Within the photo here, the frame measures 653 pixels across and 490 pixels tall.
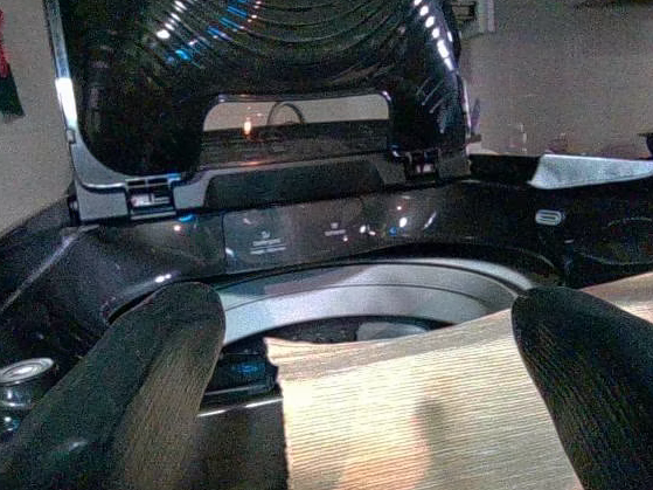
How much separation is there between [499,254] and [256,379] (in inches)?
16.55

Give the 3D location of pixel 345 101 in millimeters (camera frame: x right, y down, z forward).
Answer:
(21, -163, 540)

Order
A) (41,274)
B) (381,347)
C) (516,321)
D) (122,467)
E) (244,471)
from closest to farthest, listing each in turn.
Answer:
(122,467) < (516,321) < (244,471) < (381,347) < (41,274)

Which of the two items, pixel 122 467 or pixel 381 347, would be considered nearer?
pixel 122 467

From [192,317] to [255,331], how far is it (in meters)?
0.549

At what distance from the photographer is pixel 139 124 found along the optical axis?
45.9 centimetres

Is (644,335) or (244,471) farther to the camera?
(244,471)

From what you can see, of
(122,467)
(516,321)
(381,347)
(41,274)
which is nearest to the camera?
(122,467)

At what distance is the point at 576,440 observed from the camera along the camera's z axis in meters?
0.080

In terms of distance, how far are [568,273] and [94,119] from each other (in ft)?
1.499

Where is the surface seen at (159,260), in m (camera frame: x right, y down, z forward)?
(-0.176, 0.016, 0.500)

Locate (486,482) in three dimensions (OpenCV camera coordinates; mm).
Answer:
(61, 90, 176)

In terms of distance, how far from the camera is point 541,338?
9.0 cm

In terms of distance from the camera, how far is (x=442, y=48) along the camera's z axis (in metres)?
0.535

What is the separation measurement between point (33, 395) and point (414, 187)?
1.556 ft

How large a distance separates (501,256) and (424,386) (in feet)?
1.282

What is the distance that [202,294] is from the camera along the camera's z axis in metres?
0.096

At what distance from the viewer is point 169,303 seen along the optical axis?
87mm

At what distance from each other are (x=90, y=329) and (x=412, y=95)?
40.3 cm

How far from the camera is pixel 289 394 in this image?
0.164 m

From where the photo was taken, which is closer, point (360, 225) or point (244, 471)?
point (244, 471)

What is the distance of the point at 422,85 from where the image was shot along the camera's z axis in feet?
1.763

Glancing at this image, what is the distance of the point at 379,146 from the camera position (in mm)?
565
